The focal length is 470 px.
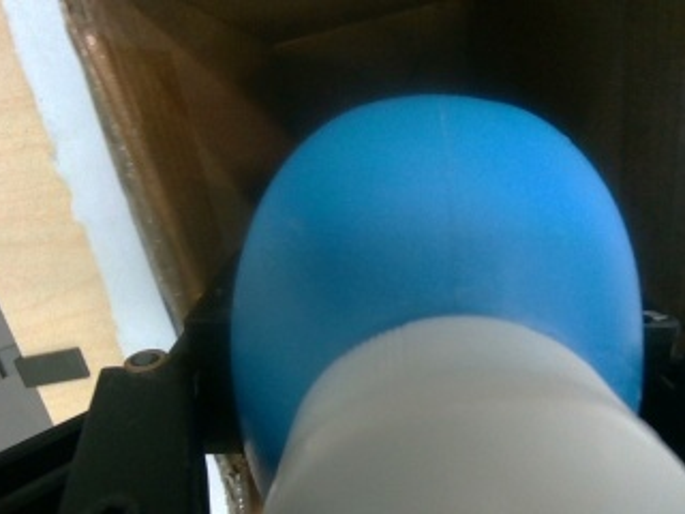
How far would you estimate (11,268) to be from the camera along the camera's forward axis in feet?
0.96

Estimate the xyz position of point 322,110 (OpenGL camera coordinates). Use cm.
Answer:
(-1.0, 7.4, -23.6)

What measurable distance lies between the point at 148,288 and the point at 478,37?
0.728 feet

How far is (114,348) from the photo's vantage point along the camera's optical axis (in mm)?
301

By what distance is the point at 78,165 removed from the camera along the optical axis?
0.26 metres

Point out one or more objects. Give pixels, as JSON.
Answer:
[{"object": "white cap", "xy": [474, 427]}, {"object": "blue bottle", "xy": [435, 247]}]

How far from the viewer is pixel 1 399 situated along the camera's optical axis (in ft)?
3.86

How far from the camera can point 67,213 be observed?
277mm

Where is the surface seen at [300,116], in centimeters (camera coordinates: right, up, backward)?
(-2.1, 7.1, -23.7)

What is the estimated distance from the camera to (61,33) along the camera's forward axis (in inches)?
9.38

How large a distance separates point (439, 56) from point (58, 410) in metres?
0.32

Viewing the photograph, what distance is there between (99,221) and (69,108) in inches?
2.43

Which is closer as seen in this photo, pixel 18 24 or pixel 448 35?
pixel 448 35

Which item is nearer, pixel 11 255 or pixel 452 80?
pixel 452 80

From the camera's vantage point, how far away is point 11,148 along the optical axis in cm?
26.9

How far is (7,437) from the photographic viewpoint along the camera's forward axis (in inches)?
47.58

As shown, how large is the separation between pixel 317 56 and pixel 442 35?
61 mm
